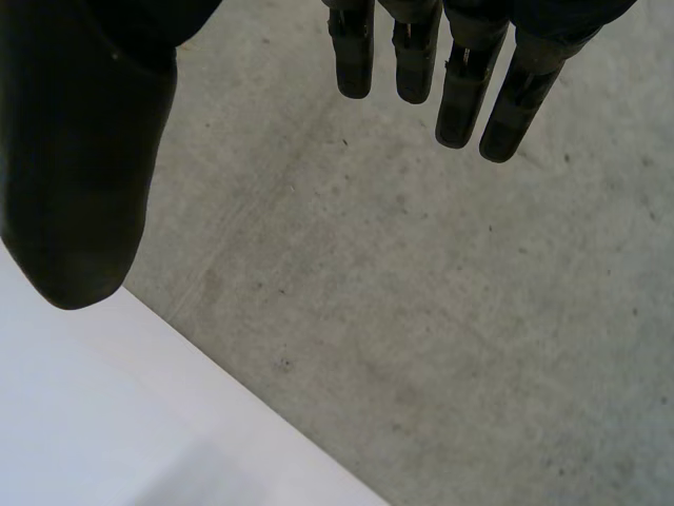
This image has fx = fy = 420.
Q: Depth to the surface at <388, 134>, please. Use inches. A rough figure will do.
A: 26 inches
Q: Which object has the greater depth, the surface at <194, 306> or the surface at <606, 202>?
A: The surface at <194, 306>
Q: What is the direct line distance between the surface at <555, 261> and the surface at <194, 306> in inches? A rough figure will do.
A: 23 inches
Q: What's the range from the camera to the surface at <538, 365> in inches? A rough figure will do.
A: 25 inches
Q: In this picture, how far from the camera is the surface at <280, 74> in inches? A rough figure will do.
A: 27 inches
